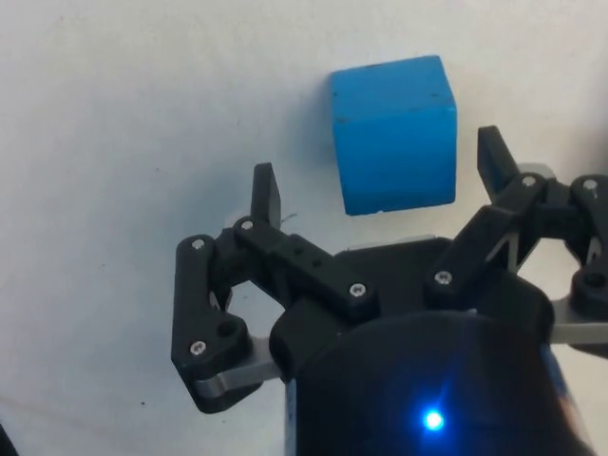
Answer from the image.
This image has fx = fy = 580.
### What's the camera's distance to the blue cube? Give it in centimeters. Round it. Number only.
24

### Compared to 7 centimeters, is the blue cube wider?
no

